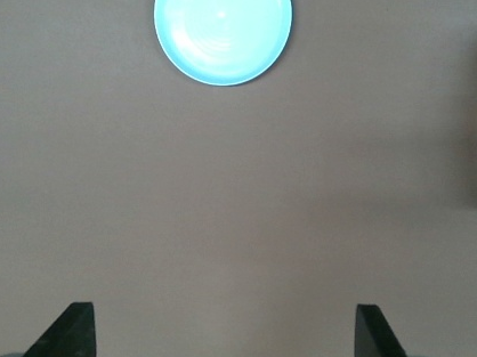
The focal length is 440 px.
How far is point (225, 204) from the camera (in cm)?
65.6
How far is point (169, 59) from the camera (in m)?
0.622
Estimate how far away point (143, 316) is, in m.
0.698
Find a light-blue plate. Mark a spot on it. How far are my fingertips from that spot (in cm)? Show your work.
Where the fingertips would meet: at (224, 329), depth ≈ 16.4 cm
Light-blue plate: at (221, 0), depth ≈ 59.7 cm
Forward = object depth - fingertip depth = 59.7 - 16.4 = 43.3 cm
Right of the fingertips ≈ -3.1 cm
Down from the fingertips ≈ -28.1 cm
Total distance = √(forward² + right² + down²) = √(43.3² + (-3.1)² + (-28.1)²) = 51.7 cm
